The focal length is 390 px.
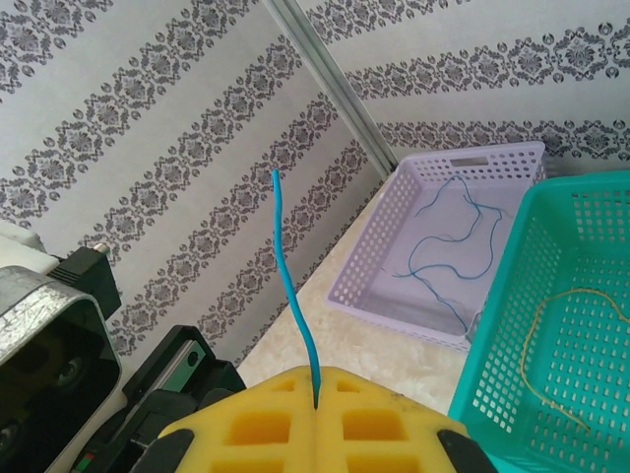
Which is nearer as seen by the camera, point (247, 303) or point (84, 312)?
point (84, 312)

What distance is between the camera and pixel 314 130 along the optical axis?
0.824 meters

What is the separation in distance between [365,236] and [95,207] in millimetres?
456

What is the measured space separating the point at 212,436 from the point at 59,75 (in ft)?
2.224

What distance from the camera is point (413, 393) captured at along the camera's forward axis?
534 mm

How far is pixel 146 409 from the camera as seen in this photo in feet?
0.449

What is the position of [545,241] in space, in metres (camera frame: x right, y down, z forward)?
(0.296, 0.002, 0.494)

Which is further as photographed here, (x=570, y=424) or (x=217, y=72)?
(x=217, y=72)

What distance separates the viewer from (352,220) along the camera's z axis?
0.938 metres

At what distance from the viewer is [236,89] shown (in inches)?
28.04

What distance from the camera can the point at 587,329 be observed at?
0.450 m

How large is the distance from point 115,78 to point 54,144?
0.138m

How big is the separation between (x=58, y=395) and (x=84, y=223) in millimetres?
617

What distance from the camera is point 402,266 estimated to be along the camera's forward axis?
2.258ft

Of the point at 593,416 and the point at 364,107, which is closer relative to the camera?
the point at 593,416

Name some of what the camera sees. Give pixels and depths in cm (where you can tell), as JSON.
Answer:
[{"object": "lavender basket", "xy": [472, 159], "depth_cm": 65.6}, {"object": "blue strand", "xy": [290, 287]}, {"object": "yellowish cable", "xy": [527, 340]}]

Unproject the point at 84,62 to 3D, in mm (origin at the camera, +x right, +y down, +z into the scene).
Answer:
(-349, -269, 578)

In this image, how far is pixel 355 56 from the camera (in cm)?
72.1
